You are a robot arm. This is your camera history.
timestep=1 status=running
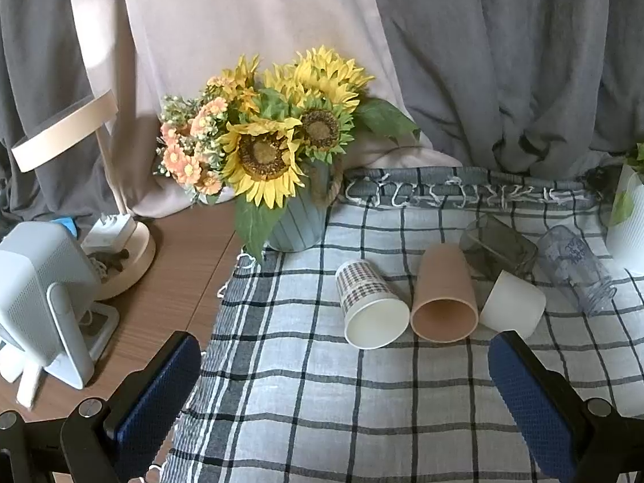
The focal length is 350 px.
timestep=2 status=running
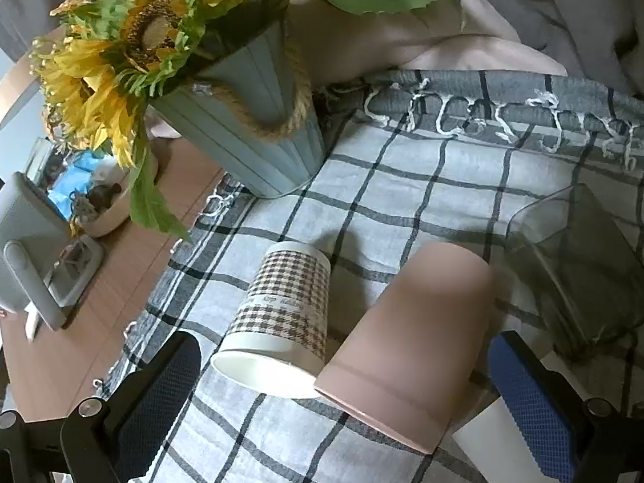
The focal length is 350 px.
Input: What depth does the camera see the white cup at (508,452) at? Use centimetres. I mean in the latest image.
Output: approximately 12.0 centimetres
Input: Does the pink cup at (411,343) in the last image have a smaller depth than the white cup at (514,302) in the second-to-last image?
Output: yes
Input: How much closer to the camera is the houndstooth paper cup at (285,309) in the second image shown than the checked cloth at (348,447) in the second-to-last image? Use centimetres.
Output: 9.4 centimetres
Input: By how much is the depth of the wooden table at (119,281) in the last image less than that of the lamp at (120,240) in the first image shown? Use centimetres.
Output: 13.1 centimetres
